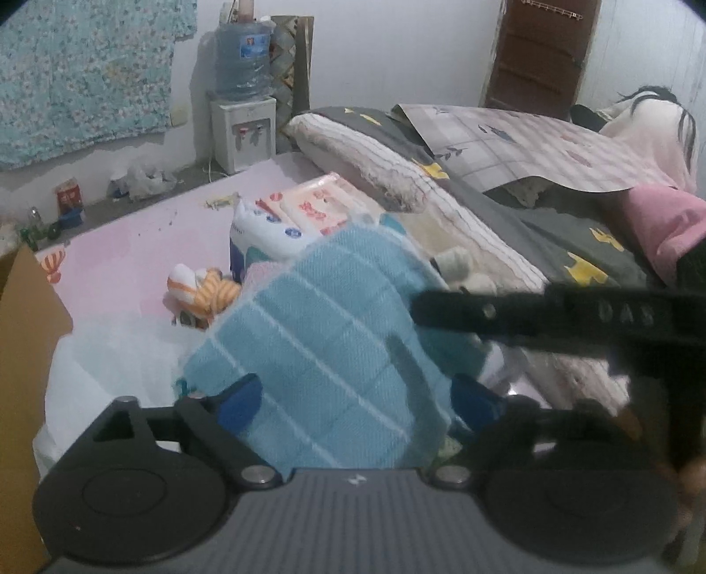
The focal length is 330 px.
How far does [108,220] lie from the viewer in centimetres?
119.8

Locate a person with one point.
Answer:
(653, 128)

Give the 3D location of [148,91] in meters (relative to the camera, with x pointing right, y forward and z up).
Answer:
(-0.984, 1.097, 0.992)

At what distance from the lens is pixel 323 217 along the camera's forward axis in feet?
1.170

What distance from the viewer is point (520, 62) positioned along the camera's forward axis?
1.859 m

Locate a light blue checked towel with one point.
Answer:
[318, 336]

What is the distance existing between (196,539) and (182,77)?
1.789 metres

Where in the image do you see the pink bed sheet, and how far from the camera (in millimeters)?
(115, 265), 375 millimeters

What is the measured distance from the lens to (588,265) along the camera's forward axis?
38.9cm

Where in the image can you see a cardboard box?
(22,353)

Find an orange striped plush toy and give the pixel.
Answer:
(208, 292)

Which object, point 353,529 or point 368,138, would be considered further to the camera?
point 368,138

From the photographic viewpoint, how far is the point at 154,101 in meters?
1.154

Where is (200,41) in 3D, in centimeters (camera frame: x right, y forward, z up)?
(-74.0, 107.9, 123.8)

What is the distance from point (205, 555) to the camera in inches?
1.38

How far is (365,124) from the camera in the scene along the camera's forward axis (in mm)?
490

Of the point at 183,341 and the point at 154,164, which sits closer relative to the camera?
the point at 183,341

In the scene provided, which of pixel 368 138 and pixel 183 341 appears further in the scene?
pixel 368 138

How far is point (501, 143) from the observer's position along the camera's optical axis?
50.0 centimetres

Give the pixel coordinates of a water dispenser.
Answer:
(243, 133)

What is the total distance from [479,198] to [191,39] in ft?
5.220

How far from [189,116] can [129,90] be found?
1.233 ft

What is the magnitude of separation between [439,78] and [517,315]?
2.533 meters
